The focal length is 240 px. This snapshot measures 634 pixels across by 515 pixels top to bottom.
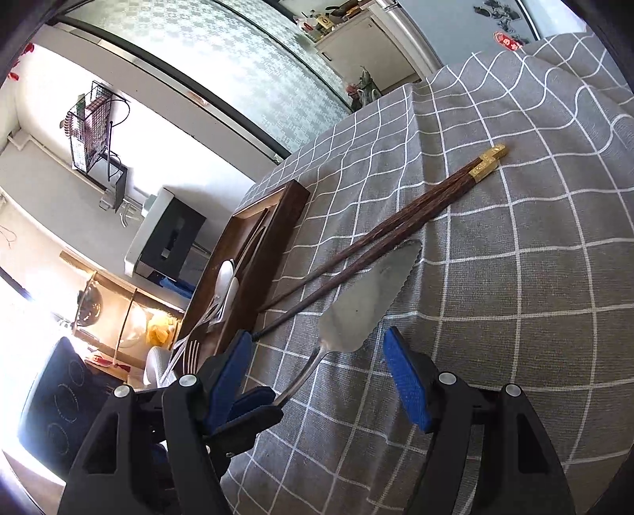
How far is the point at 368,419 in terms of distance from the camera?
107 mm

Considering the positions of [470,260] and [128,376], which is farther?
[128,376]

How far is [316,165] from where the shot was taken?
316 millimetres

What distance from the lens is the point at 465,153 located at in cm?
13.8

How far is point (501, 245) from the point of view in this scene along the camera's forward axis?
0.324ft

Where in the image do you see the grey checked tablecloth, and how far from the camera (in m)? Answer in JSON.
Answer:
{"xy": [515, 317], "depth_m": 0.079}

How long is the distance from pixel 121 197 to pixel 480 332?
1.40 meters

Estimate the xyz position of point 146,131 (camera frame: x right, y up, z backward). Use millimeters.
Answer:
(-572, 458, -575)

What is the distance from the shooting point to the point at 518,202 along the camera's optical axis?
0.317ft

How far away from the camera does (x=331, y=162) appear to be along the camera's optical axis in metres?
0.28

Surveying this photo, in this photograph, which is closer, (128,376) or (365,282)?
(365,282)

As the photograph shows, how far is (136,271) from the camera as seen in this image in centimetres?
99.2

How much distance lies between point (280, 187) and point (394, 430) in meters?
0.27

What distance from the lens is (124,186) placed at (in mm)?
862

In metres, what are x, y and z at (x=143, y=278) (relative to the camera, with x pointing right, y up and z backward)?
(-0.926, -0.060, -1.063)

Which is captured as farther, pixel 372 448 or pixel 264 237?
pixel 264 237

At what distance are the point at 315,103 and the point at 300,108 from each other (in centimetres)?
18.0

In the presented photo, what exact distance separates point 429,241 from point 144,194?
4.084 feet
